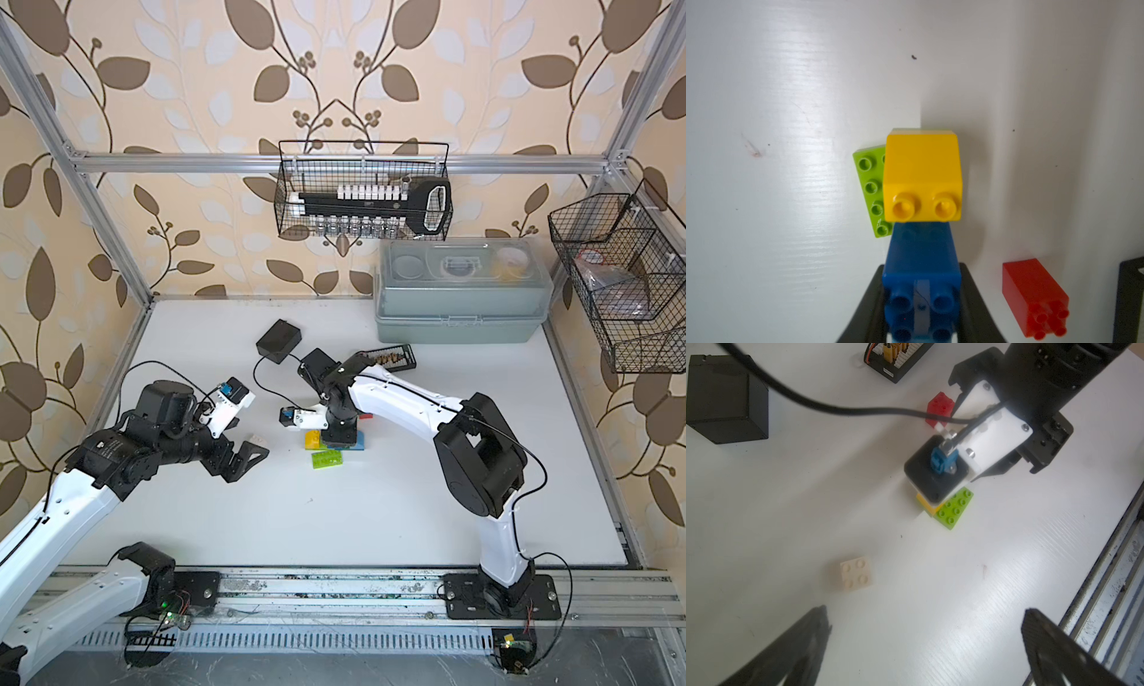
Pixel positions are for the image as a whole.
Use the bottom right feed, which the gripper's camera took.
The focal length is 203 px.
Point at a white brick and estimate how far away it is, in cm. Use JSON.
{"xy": [856, 576], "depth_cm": 22.1}
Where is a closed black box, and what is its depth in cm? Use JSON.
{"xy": [724, 400], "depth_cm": 25.3}
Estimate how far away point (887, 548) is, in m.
0.27
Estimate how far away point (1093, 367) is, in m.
0.12
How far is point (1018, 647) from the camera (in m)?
0.26
